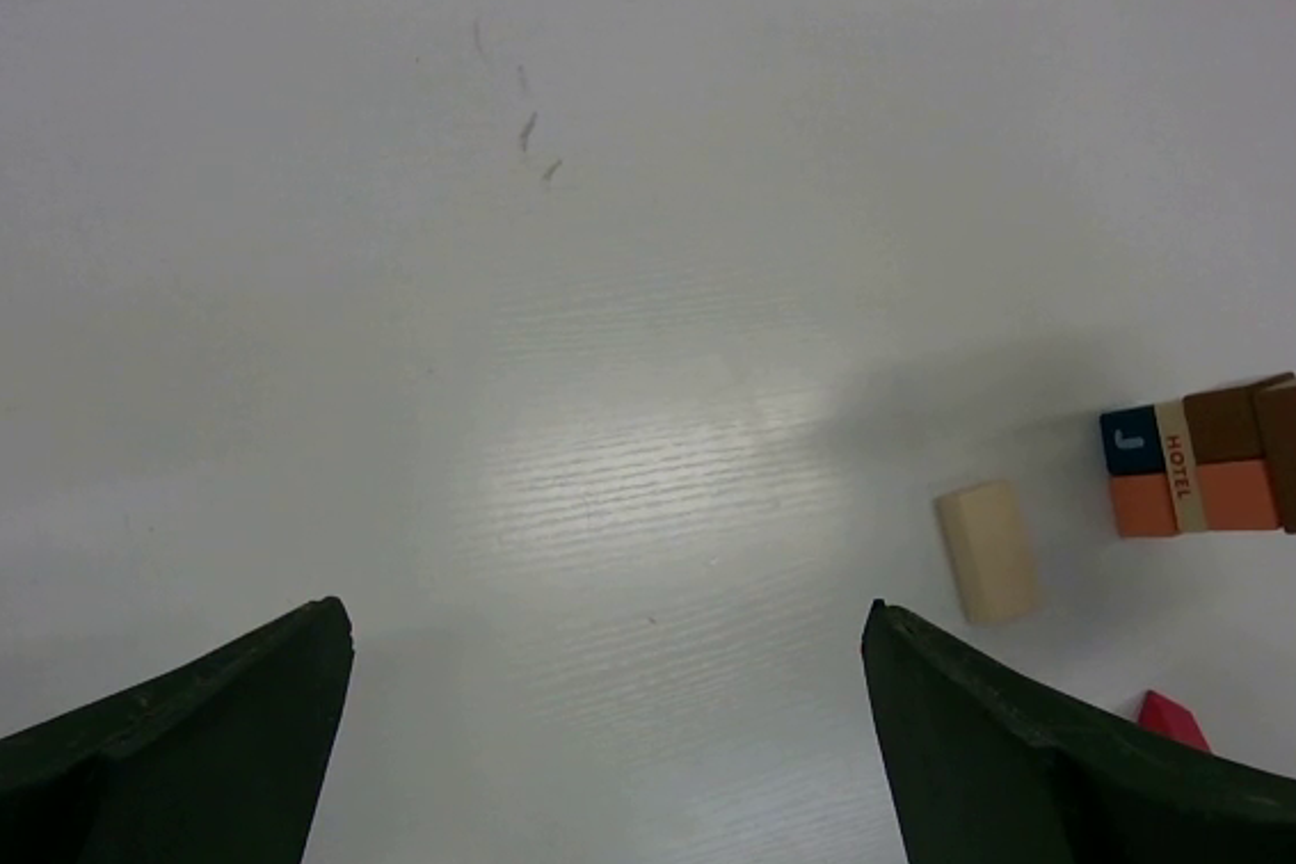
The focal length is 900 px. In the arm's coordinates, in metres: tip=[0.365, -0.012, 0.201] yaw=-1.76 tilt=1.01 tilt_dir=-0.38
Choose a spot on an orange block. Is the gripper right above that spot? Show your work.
Orange block: at (1237, 488)
Where the gripper would land: (477, 619)
Offset right in the image ≈ 0.308 m
Offset up in the image ≈ 0.051 m
Image right, in the arm's axes = (cos(yaw), sin(yaw)) = (cos(-1.76), sin(-1.76)) = (-0.188, -0.982)
Image up, in the arm's axes = (-sin(yaw), cos(yaw)) = (0.982, -0.188)
Move = offset right · image right + offset up · image up = 0.308 · (-0.188, -0.982) + 0.051 · (0.982, -0.188) = (-0.008, -0.312) m
Target = tip + move = (0.365, -0.012) + (-0.008, -0.312) = (0.357, -0.324) m
Length of the move = √((-0.008)² + (-0.312)²) = 0.312 m
Lined up (within 0.02 m)? 0.312 ≥ 0.02, so no
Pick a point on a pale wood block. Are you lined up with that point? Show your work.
Pale wood block: at (984, 524)
Where the gripper would land: (477, 619)
Offset right in the image ≈ 0.217 m
Offset up in the image ≈ 0.038 m
Image right, in the arm's axes = (cos(yaw), sin(yaw)) = (cos(-1.76), sin(-1.76)) = (-0.188, -0.982)
Image up, in the arm's axes = (-sin(yaw), cos(yaw)) = (0.982, -0.188)
Move = offset right · image right + offset up · image up = 0.217 · (-0.188, -0.982) + 0.038 · (0.982, -0.188) = (-0.003, -0.220) m
Target = tip + move = (0.365, -0.012) + (-0.003, -0.220) = (0.362, -0.232) m
Length of the move = √((-0.003)² + (-0.220)²) = 0.220 m
Lined up (within 0.02 m)? 0.220 ≥ 0.02, so no
